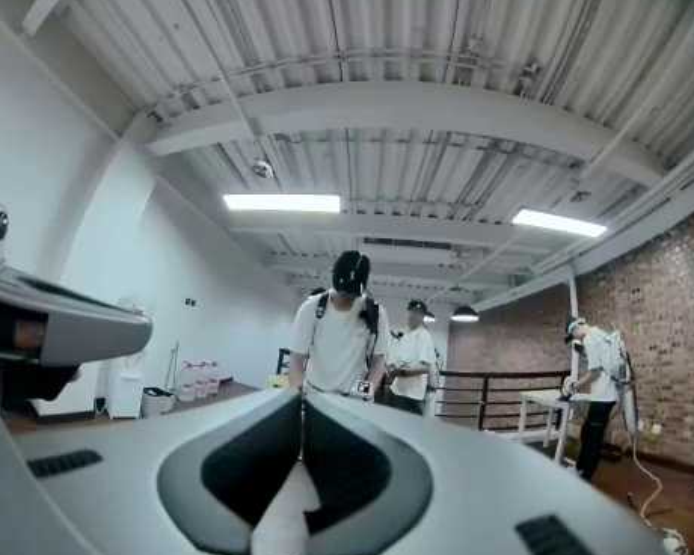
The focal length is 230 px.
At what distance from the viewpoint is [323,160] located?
224.9 cm

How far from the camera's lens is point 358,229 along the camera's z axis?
3.172 meters

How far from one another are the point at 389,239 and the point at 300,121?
2.393m

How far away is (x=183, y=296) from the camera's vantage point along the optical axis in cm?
255.9

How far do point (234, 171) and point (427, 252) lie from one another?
3002 mm

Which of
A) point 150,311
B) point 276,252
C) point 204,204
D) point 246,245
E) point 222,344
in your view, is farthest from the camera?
point 276,252

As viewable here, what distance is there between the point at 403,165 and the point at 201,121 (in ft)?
6.533

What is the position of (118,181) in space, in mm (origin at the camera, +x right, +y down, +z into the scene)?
(-1959, -854, 1270)

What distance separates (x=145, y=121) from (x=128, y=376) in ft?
8.394

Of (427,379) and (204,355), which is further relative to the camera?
(204,355)

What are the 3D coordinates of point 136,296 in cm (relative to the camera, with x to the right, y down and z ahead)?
(-226.0, 23.2, 181.9)

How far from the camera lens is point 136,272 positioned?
1.817 meters

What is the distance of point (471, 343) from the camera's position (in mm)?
5391

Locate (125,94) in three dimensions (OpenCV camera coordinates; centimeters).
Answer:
(-200.3, -178.8, 113.0)

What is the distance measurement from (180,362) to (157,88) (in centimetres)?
329.3

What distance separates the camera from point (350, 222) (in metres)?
3.206

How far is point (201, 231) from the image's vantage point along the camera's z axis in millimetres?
2821

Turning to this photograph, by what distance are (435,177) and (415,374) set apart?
2021 millimetres

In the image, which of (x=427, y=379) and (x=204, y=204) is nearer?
(x=427, y=379)

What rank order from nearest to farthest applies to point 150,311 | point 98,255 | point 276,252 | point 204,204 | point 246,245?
point 98,255
point 150,311
point 204,204
point 246,245
point 276,252

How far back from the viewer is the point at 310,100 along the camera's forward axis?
1360mm

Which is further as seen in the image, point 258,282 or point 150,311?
point 258,282

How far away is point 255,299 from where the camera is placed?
456.7cm
